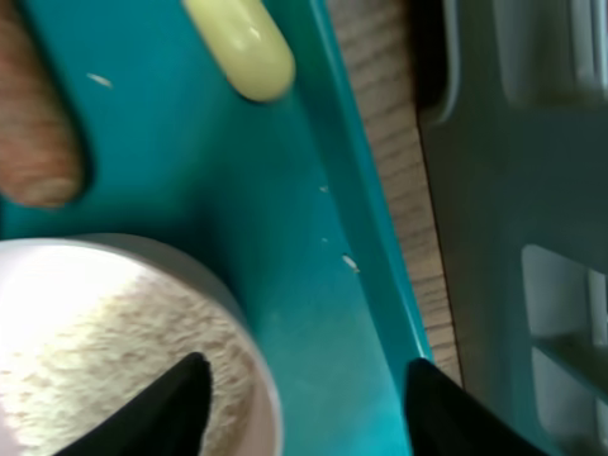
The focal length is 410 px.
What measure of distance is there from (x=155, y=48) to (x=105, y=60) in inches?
0.65

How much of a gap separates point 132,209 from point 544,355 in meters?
0.141

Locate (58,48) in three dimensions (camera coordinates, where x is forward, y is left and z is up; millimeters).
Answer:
(133, 79, 58)

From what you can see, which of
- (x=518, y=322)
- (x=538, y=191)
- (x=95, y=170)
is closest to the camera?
(x=538, y=191)

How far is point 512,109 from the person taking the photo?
0.323 ft

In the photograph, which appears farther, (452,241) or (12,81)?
(452,241)

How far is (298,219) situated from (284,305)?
0.116 ft

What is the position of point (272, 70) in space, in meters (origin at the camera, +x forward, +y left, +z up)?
(0.133, 0.010, 0.051)

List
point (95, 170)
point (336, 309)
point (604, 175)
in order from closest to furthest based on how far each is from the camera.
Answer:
point (604, 175)
point (95, 170)
point (336, 309)

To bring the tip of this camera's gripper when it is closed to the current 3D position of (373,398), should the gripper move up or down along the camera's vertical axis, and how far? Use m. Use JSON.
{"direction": "down", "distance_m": 0.040}

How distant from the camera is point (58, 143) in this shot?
121 mm

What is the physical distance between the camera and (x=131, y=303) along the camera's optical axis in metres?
0.148

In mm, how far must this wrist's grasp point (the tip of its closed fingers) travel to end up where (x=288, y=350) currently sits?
75

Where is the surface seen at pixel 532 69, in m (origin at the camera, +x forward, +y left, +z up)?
(0.090, -0.050, 0.035)

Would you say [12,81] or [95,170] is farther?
[95,170]

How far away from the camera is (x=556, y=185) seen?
91mm

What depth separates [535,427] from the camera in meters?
0.129

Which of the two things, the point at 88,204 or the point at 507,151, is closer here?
the point at 507,151

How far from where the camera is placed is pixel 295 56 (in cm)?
13.6

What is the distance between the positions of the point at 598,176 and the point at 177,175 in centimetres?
12.3

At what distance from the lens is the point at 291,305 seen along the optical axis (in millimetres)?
163

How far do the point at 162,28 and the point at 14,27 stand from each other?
0.134ft

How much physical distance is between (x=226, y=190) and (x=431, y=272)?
87mm

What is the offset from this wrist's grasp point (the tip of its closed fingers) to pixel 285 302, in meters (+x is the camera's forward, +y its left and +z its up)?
(0.067, 0.007, 0.005)

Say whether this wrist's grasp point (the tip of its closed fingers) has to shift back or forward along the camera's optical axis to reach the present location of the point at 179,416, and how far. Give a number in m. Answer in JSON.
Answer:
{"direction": "back", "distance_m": 0.021}

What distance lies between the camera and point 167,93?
0.139 metres

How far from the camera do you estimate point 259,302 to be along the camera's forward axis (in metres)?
0.162
